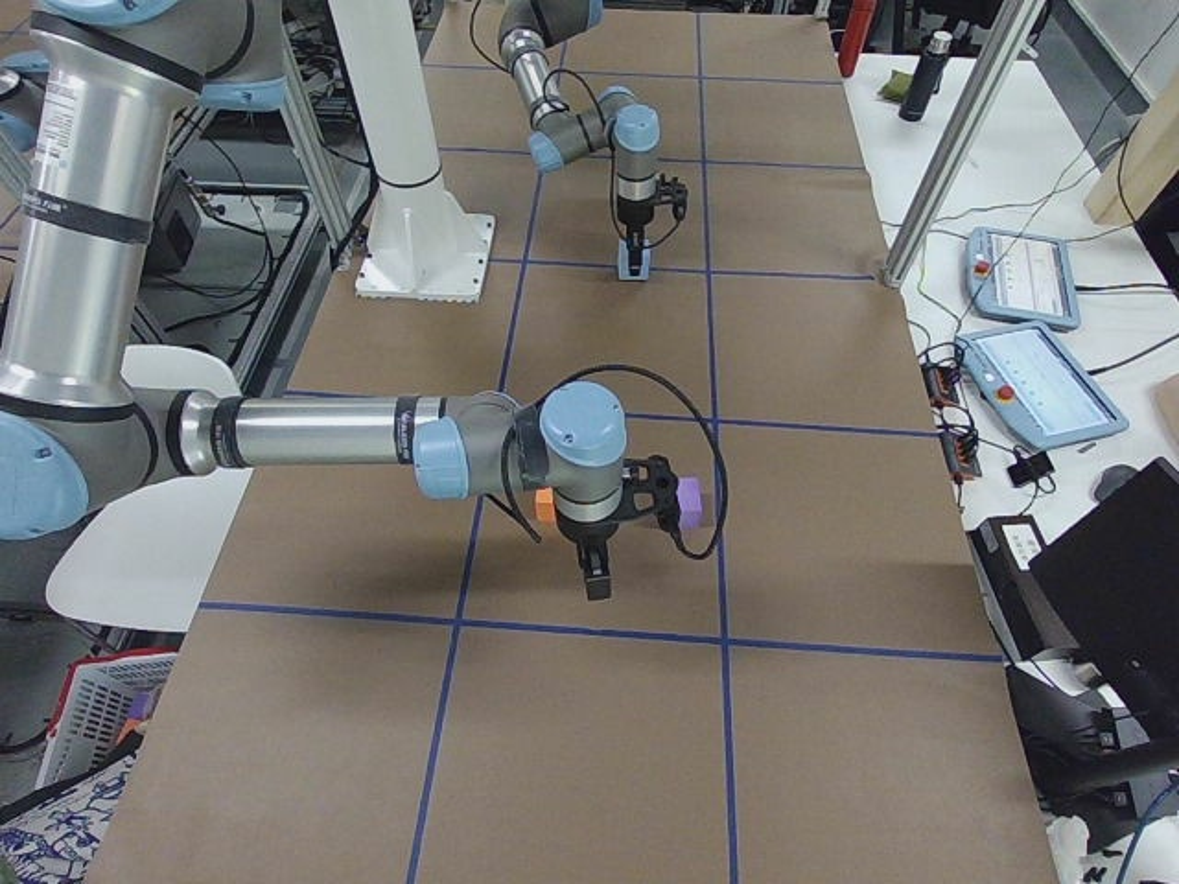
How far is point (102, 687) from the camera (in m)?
1.648
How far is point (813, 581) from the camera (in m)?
1.059
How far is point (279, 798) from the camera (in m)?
0.886
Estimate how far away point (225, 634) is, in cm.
100.6
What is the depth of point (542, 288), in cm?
143.2
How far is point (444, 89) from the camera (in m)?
1.878
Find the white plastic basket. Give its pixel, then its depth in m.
(91, 709), 1.609 m
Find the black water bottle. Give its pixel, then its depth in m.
(927, 80), 1.912 m
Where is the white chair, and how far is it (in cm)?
(144, 560), 149.1 cm
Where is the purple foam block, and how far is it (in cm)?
(691, 516), 108.1 cm
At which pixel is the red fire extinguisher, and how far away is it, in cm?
(857, 28), 200.2 cm
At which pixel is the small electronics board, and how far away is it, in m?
(957, 430), 1.300 m
